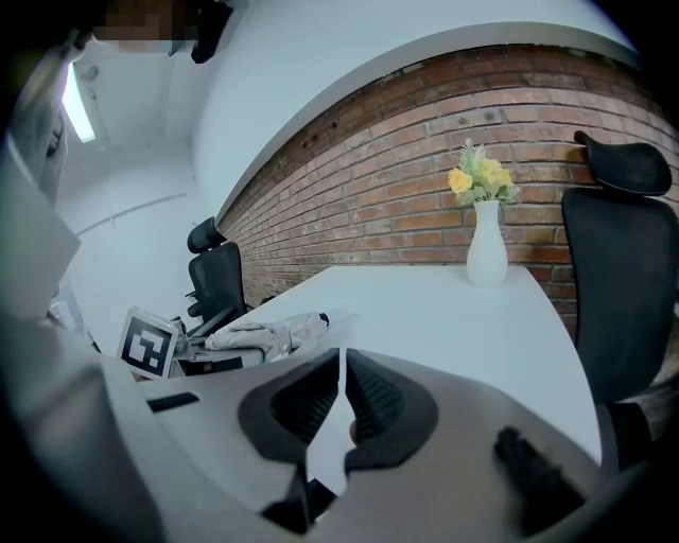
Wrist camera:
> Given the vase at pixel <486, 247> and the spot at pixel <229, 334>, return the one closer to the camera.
The spot at pixel <229, 334>.
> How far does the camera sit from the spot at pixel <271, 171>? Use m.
0.889 m.
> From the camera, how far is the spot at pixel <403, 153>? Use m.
0.447 m.
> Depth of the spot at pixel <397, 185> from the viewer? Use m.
0.507 m.
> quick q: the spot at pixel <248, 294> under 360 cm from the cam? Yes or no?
Yes.
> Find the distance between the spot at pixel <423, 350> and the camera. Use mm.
231 mm.
